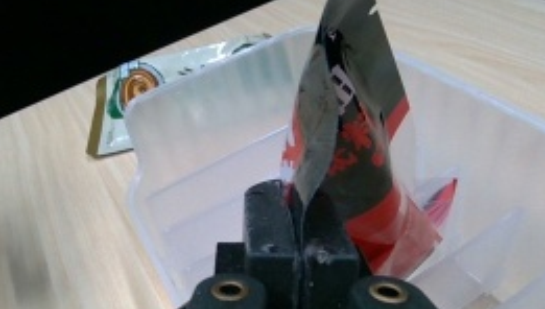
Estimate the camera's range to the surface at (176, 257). 0.202m.
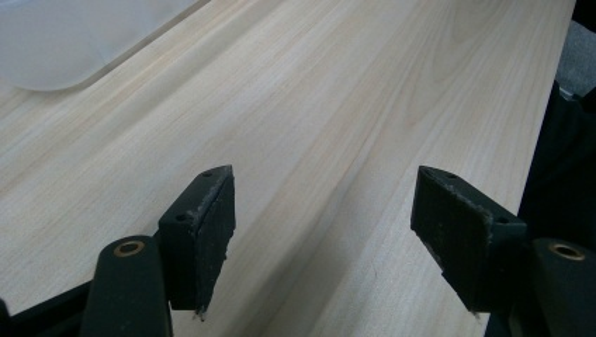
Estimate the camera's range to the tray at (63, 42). 0.115m.
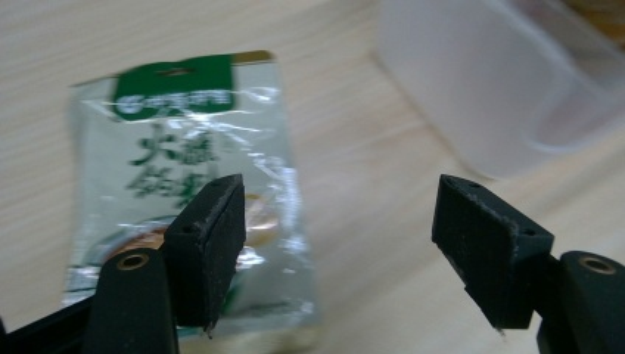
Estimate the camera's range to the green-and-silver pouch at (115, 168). 0.181m.
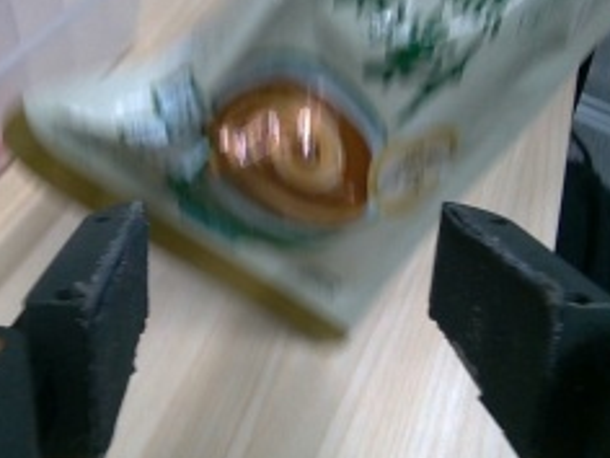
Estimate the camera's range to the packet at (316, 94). 0.147m.
